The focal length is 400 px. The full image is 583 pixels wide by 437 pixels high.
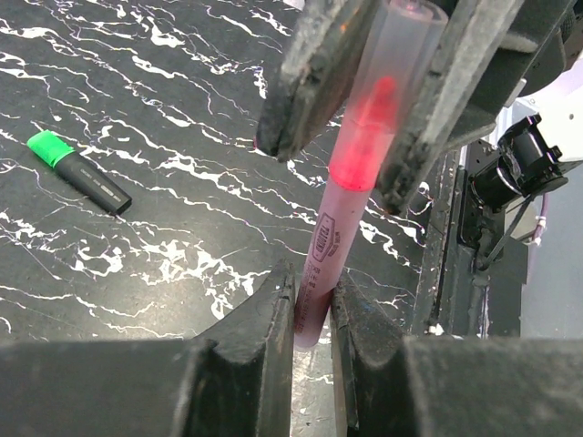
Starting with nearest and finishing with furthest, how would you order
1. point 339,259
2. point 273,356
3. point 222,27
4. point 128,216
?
point 273,356, point 339,259, point 128,216, point 222,27

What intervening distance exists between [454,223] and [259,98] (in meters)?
0.310

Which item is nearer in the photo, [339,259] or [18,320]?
[339,259]

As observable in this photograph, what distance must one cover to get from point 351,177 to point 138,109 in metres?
0.432

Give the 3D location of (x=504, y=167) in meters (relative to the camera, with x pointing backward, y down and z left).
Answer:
(-0.494, -0.066, -0.278)

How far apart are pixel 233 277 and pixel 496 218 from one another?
375 mm

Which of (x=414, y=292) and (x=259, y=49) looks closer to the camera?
(x=414, y=292)

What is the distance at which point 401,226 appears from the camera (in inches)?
19.60

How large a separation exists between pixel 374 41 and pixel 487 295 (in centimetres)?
49.7

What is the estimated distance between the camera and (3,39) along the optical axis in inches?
17.85

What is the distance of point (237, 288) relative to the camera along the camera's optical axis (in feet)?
1.329

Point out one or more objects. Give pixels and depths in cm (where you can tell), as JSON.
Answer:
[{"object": "translucent pen cap", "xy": [395, 55]}, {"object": "magenta pen", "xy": [327, 246], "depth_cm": 11.1}]

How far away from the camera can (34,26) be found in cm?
47.2

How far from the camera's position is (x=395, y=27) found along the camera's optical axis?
0.067 metres

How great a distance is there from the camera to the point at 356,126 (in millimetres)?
82

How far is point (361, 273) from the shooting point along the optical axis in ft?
1.486

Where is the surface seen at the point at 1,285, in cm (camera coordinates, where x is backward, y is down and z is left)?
(-35.0, 5.7, 24.7)

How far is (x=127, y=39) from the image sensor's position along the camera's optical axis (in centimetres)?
50.1
